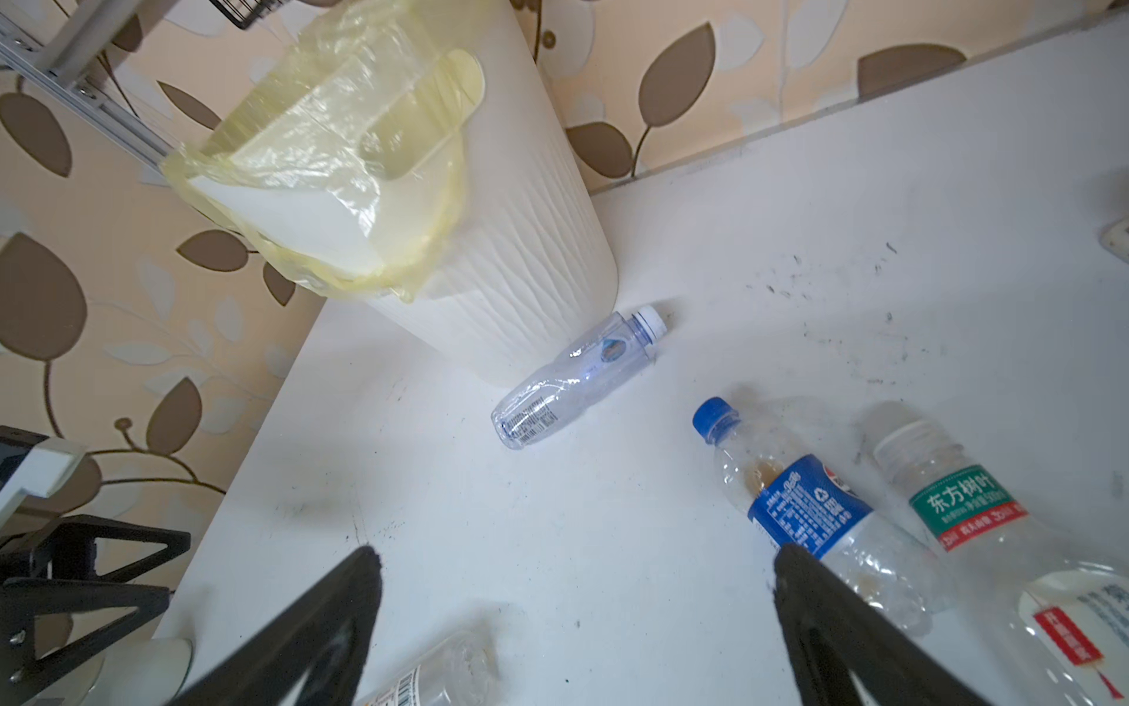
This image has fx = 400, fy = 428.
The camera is 0.329 metres above the table.
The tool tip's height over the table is 0.232 metres.
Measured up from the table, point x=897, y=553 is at 0.059 metres.
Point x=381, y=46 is 0.297 metres above the table.
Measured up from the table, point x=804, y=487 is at 0.062 metres.
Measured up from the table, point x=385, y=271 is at 0.216 metres.
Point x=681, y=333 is 0.000 metres above the table.
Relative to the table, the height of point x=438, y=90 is 0.266 metres.
